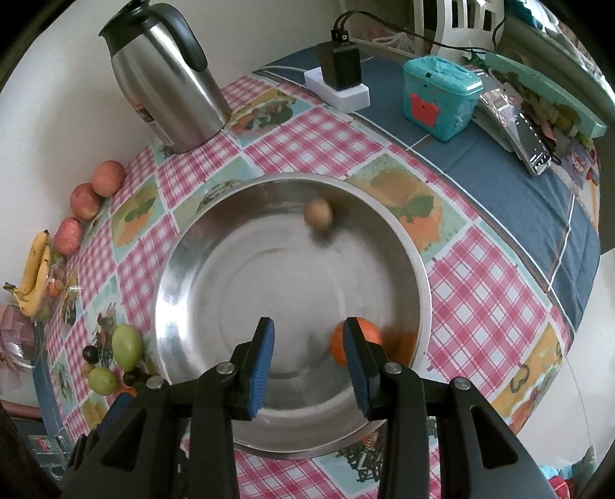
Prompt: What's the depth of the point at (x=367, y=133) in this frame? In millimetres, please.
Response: Its depth is about 245 mm.

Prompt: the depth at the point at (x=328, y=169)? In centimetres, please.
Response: Its depth is about 23.7 cm.

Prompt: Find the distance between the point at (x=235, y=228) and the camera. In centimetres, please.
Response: I'd estimate 22.7 cm.

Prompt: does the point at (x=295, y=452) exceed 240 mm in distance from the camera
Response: No.

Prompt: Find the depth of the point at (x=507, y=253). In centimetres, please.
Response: The camera is 16.5 cm from the point at (x=507, y=253).

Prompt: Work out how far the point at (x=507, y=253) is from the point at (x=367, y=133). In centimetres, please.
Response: Straight line: 20.5 cm.

